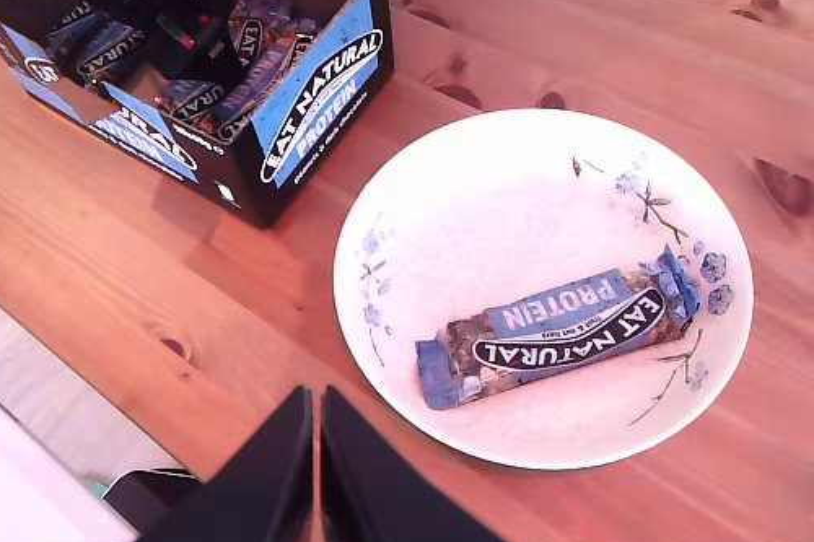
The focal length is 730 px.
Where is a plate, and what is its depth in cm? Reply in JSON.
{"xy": [508, 205], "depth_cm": 40.7}
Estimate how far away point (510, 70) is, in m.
0.465
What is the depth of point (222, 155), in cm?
37.5
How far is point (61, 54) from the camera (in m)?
0.511
